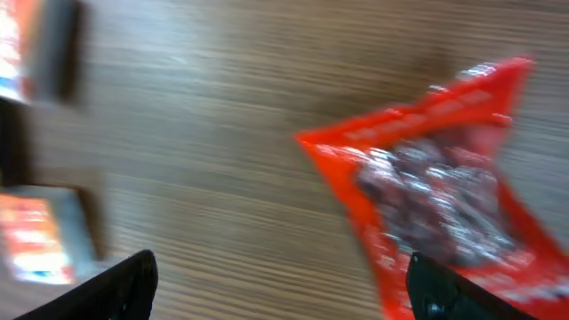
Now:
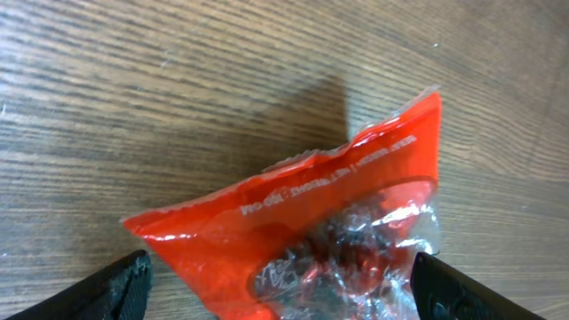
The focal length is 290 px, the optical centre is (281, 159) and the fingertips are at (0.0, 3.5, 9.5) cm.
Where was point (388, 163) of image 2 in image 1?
[461, 110]
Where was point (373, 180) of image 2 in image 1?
[446, 121]
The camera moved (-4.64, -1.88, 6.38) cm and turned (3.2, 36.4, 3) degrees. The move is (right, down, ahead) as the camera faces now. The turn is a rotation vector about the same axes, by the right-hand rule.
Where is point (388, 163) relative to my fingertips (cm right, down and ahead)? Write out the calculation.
In image 1: (461, 110)
Lens distortion: small
Corrected for the turn = (461, 110) rotated by (-3.2, -36.4, -3) degrees = (255, 129)
Parallax in x = 255 - 388 = -133 px
Pixels from centre = 255 - 281 = -26 px
Depth = (focal length × move right - pixels from centre × move ahead) / parallax = (290 × (-4.64) - (-26) × 6.38) / (-133) = (-1345.6 - (-165.88)) / (-133) = -1179.72 / (-133) = 8.9 cm
Right of the camera = (x - centre x) × depth / focal length = (388 - 281) × 8.9 / 290 = 3.3 cm
Down from the camera = (y - centre y) × depth / focal length = (163 - 159) × 8.9 / 290 = 0.1 cm
Offset = (right, down, depth) - fingertips = (3.3, 0.1, 8.9) - (0.0, 3.5, 9.5) = (3.3, -3.4, -0.6) cm
Would the fingertips close on that exact spot? no
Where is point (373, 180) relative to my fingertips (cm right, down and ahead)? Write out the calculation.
In image 1: (446, 121)
Lens distortion: small
Corrected for the turn = (446, 121) rotated by (-3.2, -36.4, -3) degrees = (245, 139)
Parallax in x = 245 - 373 = -128 px
Pixels from centre = 245 - 281 = -36 px
Depth = (focal length × move right - pixels from centre × move ahead) / parallax = (290 × (-4.64) - (-36) × 6.38) / (-128) = (-1345.6 - (-229.68)) / (-128) = -1115.92 / (-128) = 8.7 cm
Right of the camera = (x - centre x) × depth / focal length = (373 - 281) × 8.7 / 290 = 2.8 cm
Down from the camera = (y - centre y) × depth / focal length = (180 - 159) × 8.7 / 290 = 0.6 cm
Offset = (right, down, depth) - fingertips = (2.8, 0.6, 8.7) - (0.0, 3.5, 9.5) = (2.8, -2.9, -0.8) cm
Would the fingertips close on that exact spot? no
